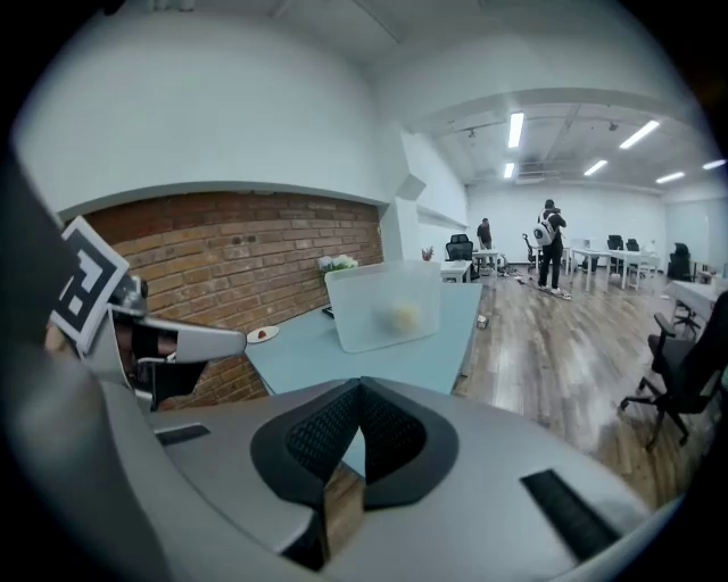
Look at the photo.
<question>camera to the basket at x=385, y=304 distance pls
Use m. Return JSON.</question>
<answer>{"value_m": 0.47}</answer>
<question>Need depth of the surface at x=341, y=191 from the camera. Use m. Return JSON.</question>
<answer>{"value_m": 0.93}</answer>
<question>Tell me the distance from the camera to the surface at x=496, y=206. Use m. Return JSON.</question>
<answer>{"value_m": 3.91}</answer>
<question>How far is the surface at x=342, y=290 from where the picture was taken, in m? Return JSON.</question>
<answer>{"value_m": 0.45}</answer>
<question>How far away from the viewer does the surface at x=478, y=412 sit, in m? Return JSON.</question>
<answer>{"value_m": 0.06}</answer>
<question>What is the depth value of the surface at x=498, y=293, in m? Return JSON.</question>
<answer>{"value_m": 2.65}</answer>
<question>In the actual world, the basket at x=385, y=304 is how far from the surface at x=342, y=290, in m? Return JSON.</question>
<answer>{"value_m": 0.12}</answer>
